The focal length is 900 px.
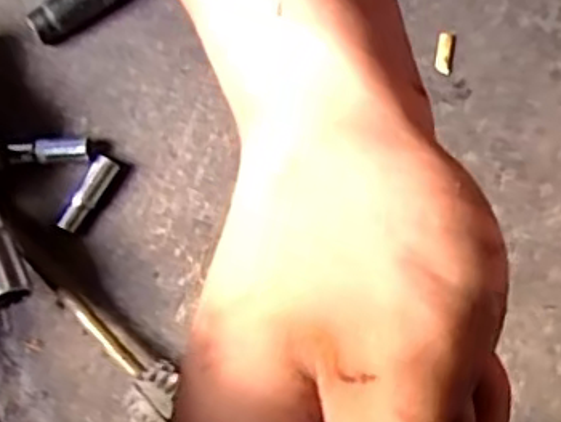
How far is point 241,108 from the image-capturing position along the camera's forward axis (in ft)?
0.853

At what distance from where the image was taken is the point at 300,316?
7.28 inches

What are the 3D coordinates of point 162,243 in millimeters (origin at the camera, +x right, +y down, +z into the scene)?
(-89, 24, 676)

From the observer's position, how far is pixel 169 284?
26.15 inches

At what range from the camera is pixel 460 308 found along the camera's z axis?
182 millimetres

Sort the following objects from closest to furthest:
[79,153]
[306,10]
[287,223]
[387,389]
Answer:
[387,389] → [287,223] → [306,10] → [79,153]

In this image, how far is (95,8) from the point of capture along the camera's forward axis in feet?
2.400

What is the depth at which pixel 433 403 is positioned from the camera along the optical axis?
178 millimetres

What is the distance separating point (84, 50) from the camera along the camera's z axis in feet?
2.426

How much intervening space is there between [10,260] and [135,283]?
0.311ft

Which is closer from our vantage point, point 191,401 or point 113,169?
point 191,401

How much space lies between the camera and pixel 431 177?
197 millimetres

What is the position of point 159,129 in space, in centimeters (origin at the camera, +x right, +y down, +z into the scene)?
(-9.5, -6.4, 70.5)

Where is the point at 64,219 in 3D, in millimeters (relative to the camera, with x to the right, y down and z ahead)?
(-162, 6, 669)

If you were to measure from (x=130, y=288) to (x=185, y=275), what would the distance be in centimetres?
4.4

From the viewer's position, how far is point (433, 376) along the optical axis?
0.178 metres

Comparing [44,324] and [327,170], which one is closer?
[327,170]

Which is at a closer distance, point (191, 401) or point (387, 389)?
point (387, 389)

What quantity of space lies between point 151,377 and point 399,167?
1.464ft

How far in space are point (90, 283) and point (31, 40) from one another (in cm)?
22.0

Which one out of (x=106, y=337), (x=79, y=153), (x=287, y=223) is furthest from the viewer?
(x=79, y=153)

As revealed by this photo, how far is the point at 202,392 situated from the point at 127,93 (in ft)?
1.812

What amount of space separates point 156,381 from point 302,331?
1.463 feet
